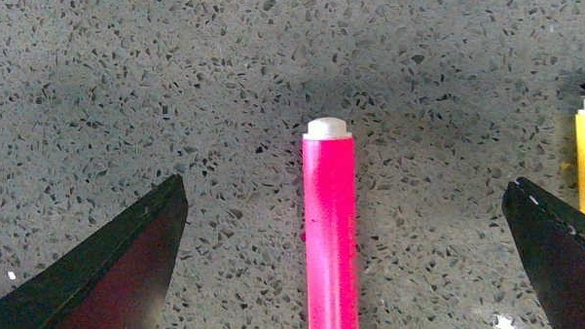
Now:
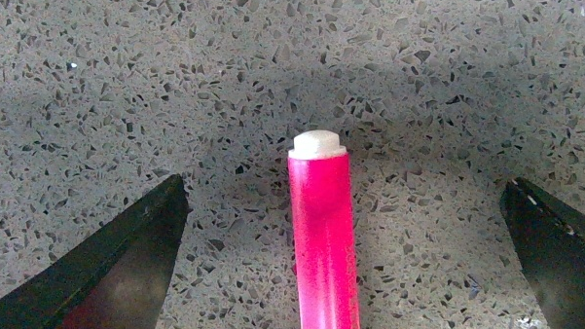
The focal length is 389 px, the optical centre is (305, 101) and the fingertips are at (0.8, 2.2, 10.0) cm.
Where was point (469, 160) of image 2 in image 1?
[454, 148]
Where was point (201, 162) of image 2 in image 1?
[226, 142]
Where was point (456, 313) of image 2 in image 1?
[438, 278]
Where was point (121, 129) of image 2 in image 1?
[157, 111]
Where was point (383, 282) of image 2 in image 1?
[377, 250]
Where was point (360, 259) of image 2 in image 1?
[359, 229]
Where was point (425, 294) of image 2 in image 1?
[413, 261]
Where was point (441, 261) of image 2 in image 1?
[427, 233]
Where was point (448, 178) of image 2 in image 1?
[435, 163]
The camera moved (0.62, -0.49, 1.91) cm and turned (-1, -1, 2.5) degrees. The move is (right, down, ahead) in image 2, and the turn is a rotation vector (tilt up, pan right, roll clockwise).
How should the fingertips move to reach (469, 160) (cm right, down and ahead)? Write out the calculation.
Match in image 1: (454, 148)
Lens distortion: small
With the camera's turn undone = (454, 148) rotated by (1, 1, -2.5) degrees = (463, 135)
Parallax in y = 135 - 160 = -25 px
Pixels from centre = 135 - 101 = 34 px
Depth = (focal length * move down - pixels from centre * move ahead) / parallax = (389 * (-0.49) - 34 * 1.91) / (-25) = (-190.61 - 64.94) / (-25) = -255.55 / (-25) = 10.2 cm
Right of the camera = (x - centre x) * depth / focal length = (469 - 305) * 10.2 / 389 = 4.3 cm
Down from the camera = (y - centre y) * depth / focal length = (160 - 101) * 10.2 / 389 = 1.5 cm
Offset = (right, down, depth) - fingertips = (4.3, 1.5, 10.2) - (0.8, 2.2, 10.0) = (3.5, -0.7, 0.2) cm
Would the fingertips close on that exact spot? maybe
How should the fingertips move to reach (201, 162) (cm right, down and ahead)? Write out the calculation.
Match in image 1: (226, 142)
Lens distortion: small
With the camera's turn undone = (226, 142) rotated by (1, 1, -2.5) degrees = (235, 138)
Parallax in x = 235 - 201 = 34 px
Pixels from centre = 235 - 305 = -70 px
Depth = (focal length * move right - pixels from centre * move ahead) / parallax = (389 * 0.62 - (-70) * 1.91) / 34 = (241.18 - (-133.7)) / 34 = 374.88 / 34 = 11.0 cm
Right of the camera = (x - centre x) * depth / focal length = (201 - 305) * 11.0 / 389 = -2.9 cm
Down from the camera = (y - centre y) * depth / focal length = (162 - 101) * 11.0 / 389 = 1.7 cm
Offset = (right, down, depth) - fingertips = (-2.9, 1.7, 11.0) - (0.8, 2.2, 10.0) = (-3.7, -0.5, 1.0) cm
Would the fingertips close on that exact spot? maybe
